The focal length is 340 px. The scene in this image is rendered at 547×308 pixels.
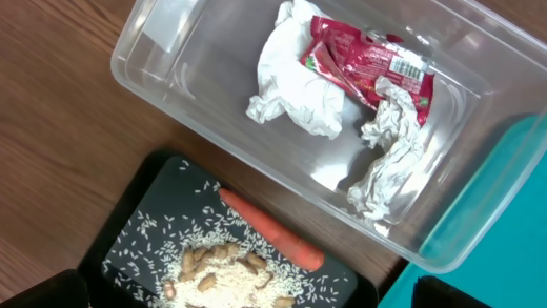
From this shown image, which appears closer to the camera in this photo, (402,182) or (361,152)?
(402,182)

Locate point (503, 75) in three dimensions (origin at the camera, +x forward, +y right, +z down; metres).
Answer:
(0.317, 0.203, -0.069)

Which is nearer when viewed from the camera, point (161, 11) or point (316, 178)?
point (161, 11)

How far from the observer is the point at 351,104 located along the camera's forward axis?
359 mm

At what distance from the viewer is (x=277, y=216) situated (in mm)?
370

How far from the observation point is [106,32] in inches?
14.35

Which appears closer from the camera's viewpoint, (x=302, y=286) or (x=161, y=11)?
(x=161, y=11)

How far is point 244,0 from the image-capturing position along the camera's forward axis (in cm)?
36.0

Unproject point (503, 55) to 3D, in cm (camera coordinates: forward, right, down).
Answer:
(28.6, 18.2, -7.8)

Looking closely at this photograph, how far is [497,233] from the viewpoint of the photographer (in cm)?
36.9

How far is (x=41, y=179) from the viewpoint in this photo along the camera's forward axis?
0.367 m

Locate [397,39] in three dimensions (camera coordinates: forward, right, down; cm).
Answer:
(33.8, 11.7, -10.9)

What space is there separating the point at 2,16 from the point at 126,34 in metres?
0.219

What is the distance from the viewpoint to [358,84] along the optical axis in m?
0.321

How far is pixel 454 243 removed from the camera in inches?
11.10

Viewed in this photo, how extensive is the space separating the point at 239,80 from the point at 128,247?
0.724 feet

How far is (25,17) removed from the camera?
0.363 m

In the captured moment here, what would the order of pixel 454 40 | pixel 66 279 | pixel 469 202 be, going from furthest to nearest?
pixel 469 202
pixel 454 40
pixel 66 279

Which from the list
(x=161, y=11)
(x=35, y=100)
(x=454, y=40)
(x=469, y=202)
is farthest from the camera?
(x=35, y=100)

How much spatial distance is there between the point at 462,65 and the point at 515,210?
162 millimetres

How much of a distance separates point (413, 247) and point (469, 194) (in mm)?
76

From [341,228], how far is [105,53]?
32.0 centimetres

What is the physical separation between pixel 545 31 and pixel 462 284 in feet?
0.895
